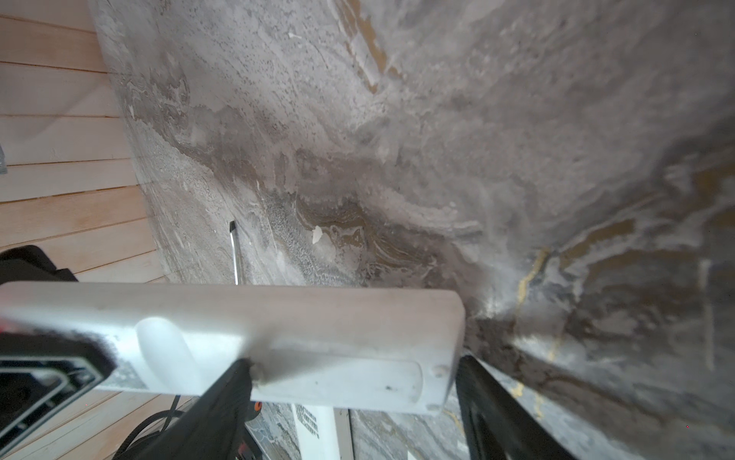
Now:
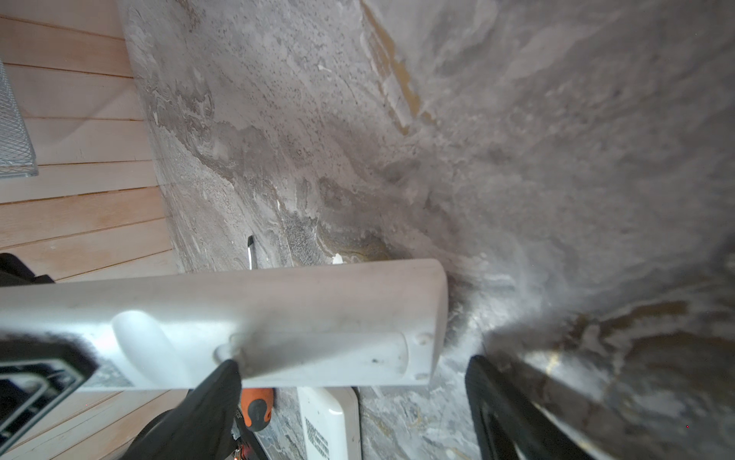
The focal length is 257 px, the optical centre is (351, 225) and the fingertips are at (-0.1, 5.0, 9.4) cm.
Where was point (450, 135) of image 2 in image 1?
[416, 88]
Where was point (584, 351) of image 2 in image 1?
[547, 284]
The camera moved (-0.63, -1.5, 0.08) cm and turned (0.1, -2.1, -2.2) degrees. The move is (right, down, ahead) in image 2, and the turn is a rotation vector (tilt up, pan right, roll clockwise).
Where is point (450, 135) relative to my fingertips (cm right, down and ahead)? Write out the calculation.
Match in image 1: (416, 88)
Lens distortion: small
With the camera's turn undone = (416, 88) rotated by (-0.1, 2.1, 2.2) degrees = (431, 90)
Parallax in y = 90 - 135 = -45 px
Pixels from centre = 90 - 225 = -135 px
Depth = (focal length * move down - pixels from centre * move ahead) / parallax = (257 * (-1.5) - (-135) * 0.08) / (-45) = (-385.5 - (-10.8)) / (-45) = -374.7 / (-45) = 8.3 cm
Right of the camera ~ 3.2 cm
Down from the camera ~ -2.7 cm
From the fingertips = (right, down, depth) - fingertips = (3.2, -2.7, 8.3) - (-0.1, 5.0, 9.4) = (3.3, -7.7, -1.1) cm
Is that point where the fingertips would close? no
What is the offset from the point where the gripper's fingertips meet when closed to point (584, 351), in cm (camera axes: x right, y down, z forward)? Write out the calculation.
Match in image 1: (547, 284)
Lens distortion: small, but non-square pixels can throw off triangulation
Depth ~ 7.5 cm
Right of the camera ~ 6.8 cm
Down from the camera ~ 3.4 cm
From the fingertips = (right, down, depth) - fingertips = (6.8, 3.4, 7.5) - (-0.1, 5.0, 9.4) = (6.9, -1.6, -1.9) cm
Is that point where the fingertips would close? no
